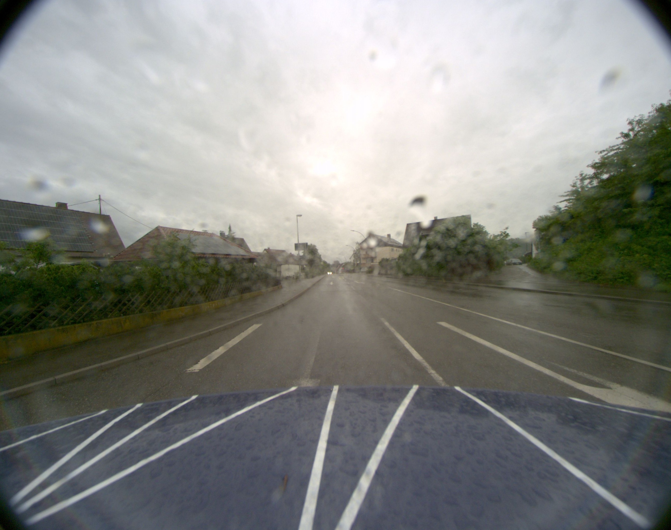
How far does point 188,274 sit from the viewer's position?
813 cm

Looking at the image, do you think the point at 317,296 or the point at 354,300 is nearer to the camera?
the point at 354,300

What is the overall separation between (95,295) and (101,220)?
26.7m

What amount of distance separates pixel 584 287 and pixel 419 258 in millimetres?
14150

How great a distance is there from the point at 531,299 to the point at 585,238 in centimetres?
1078

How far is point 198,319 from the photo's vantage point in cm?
784

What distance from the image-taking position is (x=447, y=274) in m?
22.0

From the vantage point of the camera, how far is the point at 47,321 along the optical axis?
4.88m

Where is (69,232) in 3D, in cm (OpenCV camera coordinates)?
(-2442, -321, 2152)

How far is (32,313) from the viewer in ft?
15.6

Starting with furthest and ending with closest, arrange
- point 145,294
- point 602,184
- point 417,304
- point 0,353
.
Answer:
point 602,184, point 417,304, point 145,294, point 0,353

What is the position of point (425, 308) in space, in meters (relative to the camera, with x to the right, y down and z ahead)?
(3.35, 1.52, 8.86)

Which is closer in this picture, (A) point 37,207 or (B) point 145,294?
(B) point 145,294

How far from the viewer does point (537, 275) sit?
701 inches

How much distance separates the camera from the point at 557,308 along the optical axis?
800 centimetres

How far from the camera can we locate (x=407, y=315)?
7760mm

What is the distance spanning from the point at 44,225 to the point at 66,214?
2419mm

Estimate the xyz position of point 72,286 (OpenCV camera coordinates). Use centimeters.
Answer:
(-612, 43, 545)

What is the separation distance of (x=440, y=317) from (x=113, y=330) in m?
8.85

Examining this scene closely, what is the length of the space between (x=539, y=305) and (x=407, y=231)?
111 ft

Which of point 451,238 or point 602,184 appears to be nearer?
point 602,184

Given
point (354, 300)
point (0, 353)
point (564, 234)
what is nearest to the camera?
point (0, 353)

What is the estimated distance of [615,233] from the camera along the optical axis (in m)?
14.1
